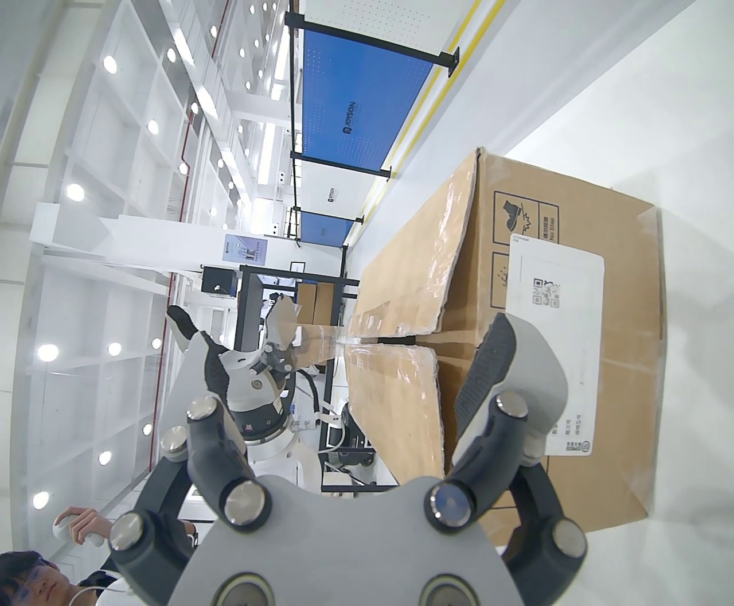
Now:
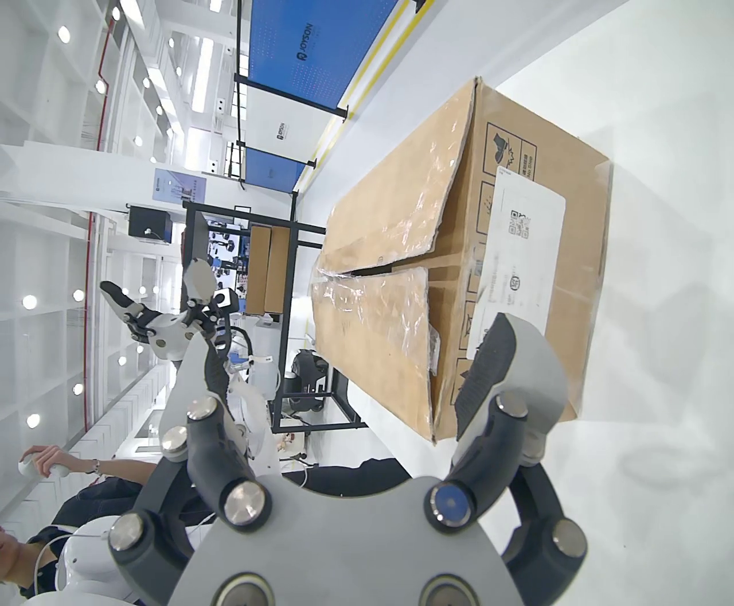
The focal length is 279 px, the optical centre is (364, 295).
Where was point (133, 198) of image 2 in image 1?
[207, 260]
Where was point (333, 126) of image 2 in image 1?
[378, 186]
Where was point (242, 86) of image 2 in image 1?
[297, 160]
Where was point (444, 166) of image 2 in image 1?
[450, 240]
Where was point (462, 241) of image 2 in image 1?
[475, 317]
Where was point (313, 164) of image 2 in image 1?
[361, 220]
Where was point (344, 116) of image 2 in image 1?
[387, 176]
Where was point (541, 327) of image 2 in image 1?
[589, 409]
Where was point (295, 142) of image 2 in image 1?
[344, 203]
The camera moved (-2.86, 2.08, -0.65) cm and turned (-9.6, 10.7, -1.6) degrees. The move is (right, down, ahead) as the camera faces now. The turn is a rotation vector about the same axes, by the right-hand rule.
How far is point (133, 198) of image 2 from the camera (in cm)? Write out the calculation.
Same point in image 1: (207, 260)
Lens distortion: too large to triangulate
Estimated depth ≈ 302.3 cm
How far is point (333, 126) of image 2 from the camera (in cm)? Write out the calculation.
Same point in image 1: (378, 186)
Lens distortion: small
With the camera's turn undone = (378, 186) rotated by (9.6, -10.7, 1.6) degrees = (329, 126)
Disparity in x = 329 - 333 = -4 px, too small to triangulate
Estimated depth ≈ 249.7 cm
